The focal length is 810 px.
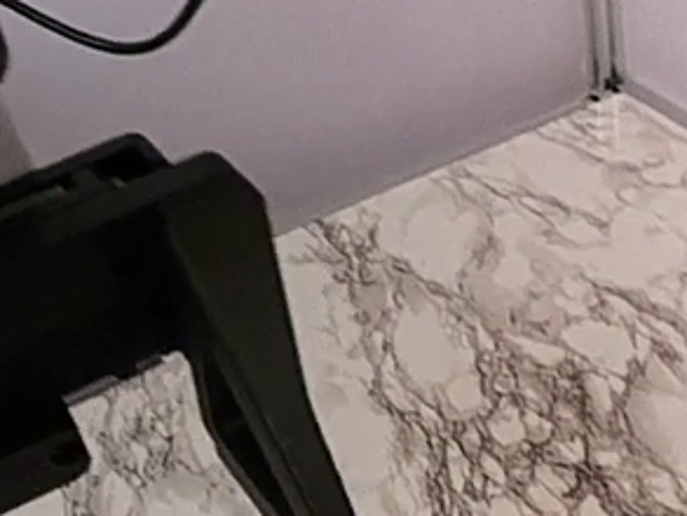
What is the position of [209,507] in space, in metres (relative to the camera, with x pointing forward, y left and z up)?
(0.495, 0.082, -0.160)

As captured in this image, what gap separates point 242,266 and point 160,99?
0.570m

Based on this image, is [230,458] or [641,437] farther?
[641,437]

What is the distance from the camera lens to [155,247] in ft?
0.497

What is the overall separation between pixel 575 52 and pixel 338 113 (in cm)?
29.9

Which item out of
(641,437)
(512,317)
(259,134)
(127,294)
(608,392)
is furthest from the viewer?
(259,134)

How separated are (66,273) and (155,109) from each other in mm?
565

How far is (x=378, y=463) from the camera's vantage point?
0.503m

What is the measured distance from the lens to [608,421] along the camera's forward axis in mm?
494

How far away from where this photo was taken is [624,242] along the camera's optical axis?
2.044 ft

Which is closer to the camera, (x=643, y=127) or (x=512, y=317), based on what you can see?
(x=512, y=317)

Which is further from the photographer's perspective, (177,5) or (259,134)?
(259,134)

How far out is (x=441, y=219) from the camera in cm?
69.3

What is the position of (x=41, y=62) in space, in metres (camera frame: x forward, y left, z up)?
(0.616, 0.245, 0.162)

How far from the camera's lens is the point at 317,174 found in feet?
2.575

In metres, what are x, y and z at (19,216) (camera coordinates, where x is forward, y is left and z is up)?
(0.145, 0.061, 0.008)

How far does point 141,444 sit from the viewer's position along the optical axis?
54.8cm

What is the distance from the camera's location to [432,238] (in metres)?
0.673

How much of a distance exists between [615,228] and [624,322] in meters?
0.107

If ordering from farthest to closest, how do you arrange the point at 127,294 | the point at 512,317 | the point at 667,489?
the point at 512,317, the point at 667,489, the point at 127,294

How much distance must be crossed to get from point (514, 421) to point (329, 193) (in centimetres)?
35.9

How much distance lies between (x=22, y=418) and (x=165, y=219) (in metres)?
0.060

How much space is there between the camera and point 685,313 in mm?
553
